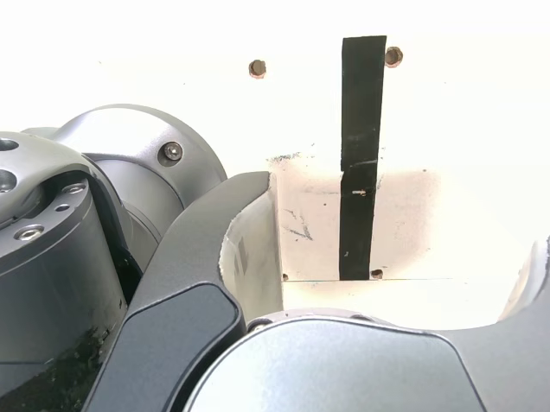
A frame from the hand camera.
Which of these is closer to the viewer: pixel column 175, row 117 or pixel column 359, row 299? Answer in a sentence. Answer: Pixel column 175, row 117 is in front.
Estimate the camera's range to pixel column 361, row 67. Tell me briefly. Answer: 16.2 centimetres, roughly.
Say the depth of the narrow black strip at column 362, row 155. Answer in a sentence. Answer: The narrow black strip at column 362, row 155 sits about 18.5 centimetres away.
